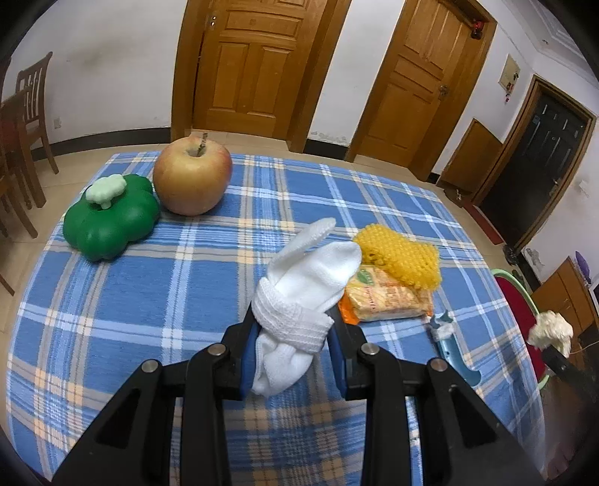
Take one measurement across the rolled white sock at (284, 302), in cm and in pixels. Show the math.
Real size ~ 3.6 cm
Edge pixels: (255, 289), (332, 323)
Size in the image = sqrt((332 - 255)**2 + (323 - 289)**2) = 84 px
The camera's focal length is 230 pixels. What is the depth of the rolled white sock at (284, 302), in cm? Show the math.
Distance = focal length * real size / size in the image = 230 * 3.6 / 84 = 9.9 cm
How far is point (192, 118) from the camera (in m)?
1.48
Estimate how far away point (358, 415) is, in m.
0.11
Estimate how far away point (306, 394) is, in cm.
11.4
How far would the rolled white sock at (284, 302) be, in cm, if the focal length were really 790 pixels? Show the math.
Distance = focal length * real size / size in the image = 790 * 3.6 / 84 = 33.9 cm
